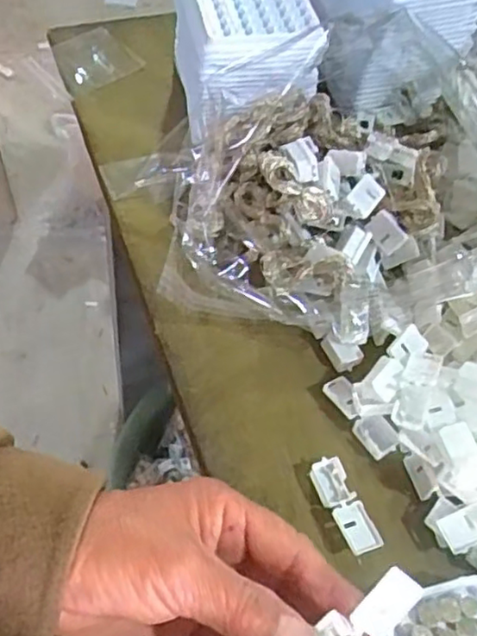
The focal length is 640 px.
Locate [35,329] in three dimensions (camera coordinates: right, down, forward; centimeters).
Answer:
(-39.3, 2.1, 122.6)

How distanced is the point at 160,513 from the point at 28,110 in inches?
55.19

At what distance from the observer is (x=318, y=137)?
0.46 meters

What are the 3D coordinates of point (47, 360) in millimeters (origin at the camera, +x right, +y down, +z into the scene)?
(-364, 80, 1211)

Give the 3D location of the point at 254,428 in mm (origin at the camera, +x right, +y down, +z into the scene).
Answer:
(9, 68, 401)

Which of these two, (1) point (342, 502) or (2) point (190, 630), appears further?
(1) point (342, 502)

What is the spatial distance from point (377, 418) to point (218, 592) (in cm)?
18.4

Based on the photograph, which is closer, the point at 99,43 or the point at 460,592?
the point at 460,592

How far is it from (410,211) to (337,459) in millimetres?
176

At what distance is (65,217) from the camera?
1259mm

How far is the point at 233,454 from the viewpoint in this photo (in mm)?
392

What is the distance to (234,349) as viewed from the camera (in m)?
0.43

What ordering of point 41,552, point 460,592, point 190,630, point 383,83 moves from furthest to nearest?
1. point 383,83
2. point 460,592
3. point 190,630
4. point 41,552

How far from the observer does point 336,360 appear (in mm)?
425

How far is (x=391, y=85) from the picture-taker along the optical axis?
53.3 centimetres

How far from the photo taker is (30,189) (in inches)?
57.29

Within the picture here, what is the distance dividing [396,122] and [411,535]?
1.149ft

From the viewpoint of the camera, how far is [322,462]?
1.269 feet

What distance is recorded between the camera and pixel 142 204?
1.582ft

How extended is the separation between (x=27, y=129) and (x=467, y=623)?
1.39 meters

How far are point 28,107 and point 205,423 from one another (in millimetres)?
1289

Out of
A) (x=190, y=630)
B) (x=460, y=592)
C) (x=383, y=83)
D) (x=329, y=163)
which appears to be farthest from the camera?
(x=383, y=83)

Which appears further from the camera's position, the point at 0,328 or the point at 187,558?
the point at 0,328
